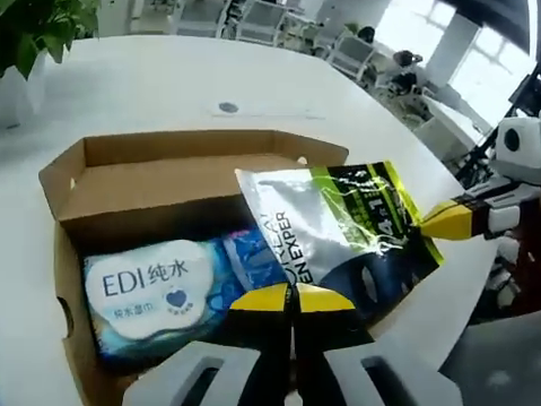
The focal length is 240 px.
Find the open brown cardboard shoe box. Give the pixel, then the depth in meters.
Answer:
(158, 163), 0.295 meters

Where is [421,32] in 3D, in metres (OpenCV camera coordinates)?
(3.181, -3.570, 3.348)

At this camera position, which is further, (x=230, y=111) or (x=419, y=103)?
(x=419, y=103)

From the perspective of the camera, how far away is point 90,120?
0.321 metres

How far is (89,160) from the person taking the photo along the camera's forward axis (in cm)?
24.5

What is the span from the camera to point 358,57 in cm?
243.7

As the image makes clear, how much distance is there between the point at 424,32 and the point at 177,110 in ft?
18.375

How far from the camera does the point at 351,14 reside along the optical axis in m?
4.337

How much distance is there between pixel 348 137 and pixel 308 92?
224 millimetres

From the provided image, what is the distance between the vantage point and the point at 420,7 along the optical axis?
3108 mm

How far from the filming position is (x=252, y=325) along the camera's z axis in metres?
0.075

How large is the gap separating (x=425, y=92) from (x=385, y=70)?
4.182 feet

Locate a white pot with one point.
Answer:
(17, 96)

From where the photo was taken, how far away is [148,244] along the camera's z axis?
0.197m

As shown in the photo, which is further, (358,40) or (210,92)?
(358,40)

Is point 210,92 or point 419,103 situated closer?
point 210,92

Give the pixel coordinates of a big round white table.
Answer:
(198, 72)

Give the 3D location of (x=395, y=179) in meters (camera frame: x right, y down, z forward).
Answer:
(0.115, -0.020, 0.199)

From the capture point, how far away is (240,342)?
65 mm

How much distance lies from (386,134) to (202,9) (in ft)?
6.349
